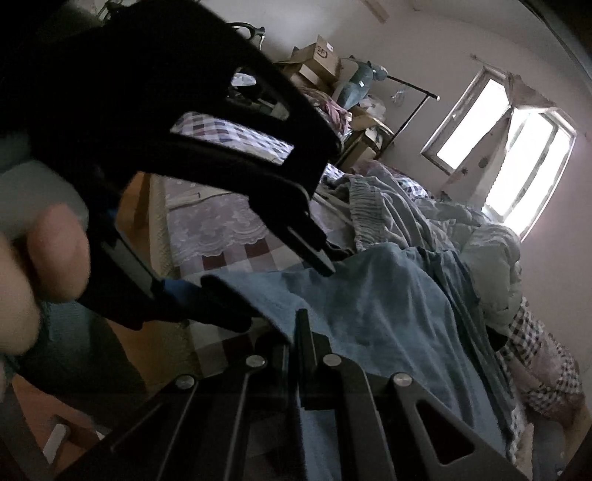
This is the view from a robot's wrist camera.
How far into the scene is the spot at pixel (408, 312), counting from the camera?
1: 777 mm
2: 400 mm
3: 206 mm
Answer: 3
How far away from the viewer does the spot at pixel (409, 194) sit?
1: 877 mm
2: 1806 mm
Answer: 1
Measure how far the spot at pixel (412, 203) and the spot at pixel (312, 374) are from each other.
1: 458 mm
2: 144 mm
3: 257 mm
4: 815 mm
Answer: 1
